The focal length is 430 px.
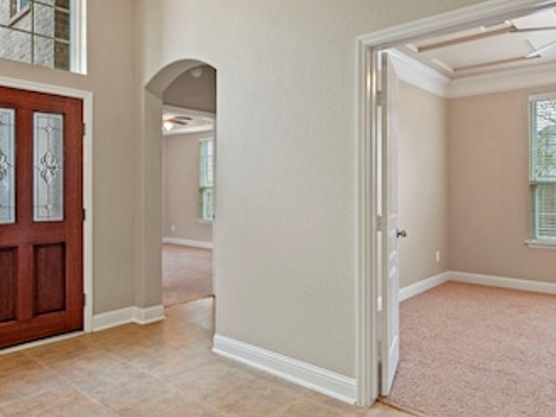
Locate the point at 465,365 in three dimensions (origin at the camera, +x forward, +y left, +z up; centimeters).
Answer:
(299, -133, -110)

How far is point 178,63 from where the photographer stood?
3.70 meters

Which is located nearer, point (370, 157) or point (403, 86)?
point (370, 157)

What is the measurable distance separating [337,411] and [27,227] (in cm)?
271

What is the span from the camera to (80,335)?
3.75 m

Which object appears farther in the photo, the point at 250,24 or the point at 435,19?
the point at 250,24

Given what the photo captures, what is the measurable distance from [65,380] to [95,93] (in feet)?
7.64

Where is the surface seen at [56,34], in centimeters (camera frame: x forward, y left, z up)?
(377, 188, 149)

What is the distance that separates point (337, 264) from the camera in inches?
101

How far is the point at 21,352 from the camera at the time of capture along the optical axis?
3.39 meters

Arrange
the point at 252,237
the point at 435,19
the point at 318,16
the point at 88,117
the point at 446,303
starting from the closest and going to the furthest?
the point at 435,19 < the point at 318,16 < the point at 252,237 < the point at 88,117 < the point at 446,303

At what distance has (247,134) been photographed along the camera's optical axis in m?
3.07

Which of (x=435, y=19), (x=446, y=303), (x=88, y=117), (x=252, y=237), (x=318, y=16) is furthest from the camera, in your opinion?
(x=446, y=303)

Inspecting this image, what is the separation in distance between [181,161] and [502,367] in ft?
27.2

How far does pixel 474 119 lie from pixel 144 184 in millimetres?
4208

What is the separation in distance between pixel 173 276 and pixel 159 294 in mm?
2276

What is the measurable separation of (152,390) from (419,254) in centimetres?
359

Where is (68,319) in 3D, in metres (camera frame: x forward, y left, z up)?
(3.74, 1.74, -0.93)

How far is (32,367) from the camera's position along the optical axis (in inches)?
122

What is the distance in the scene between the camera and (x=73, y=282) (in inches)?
148

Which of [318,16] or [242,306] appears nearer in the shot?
[318,16]

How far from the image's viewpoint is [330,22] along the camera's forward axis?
2.55 m

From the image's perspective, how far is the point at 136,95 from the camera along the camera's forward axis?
4.09 m
